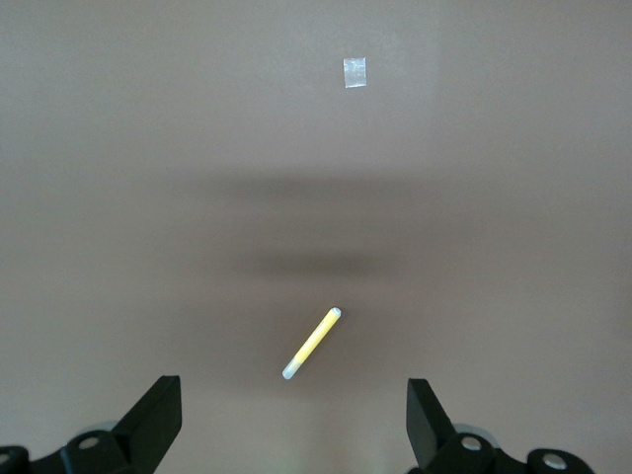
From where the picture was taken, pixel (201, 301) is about 52.8 centimeters away.
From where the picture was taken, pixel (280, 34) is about 41.7 centimeters away.
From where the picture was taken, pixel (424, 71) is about 42.4 centimeters away.
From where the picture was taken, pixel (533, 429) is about 57.8 centimeters away.
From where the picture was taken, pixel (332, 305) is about 52.2 centimeters away.
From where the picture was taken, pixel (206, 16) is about 41.4 centimeters away.
